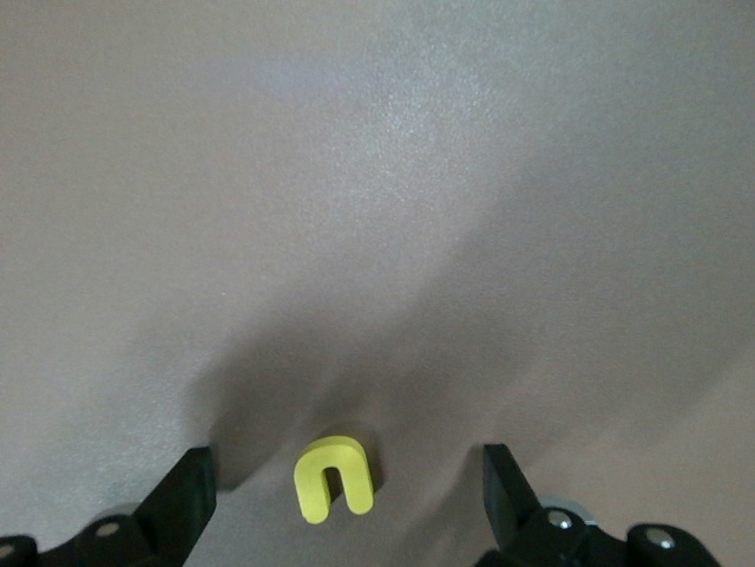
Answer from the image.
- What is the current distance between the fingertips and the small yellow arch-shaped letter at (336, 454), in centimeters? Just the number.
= 2.6
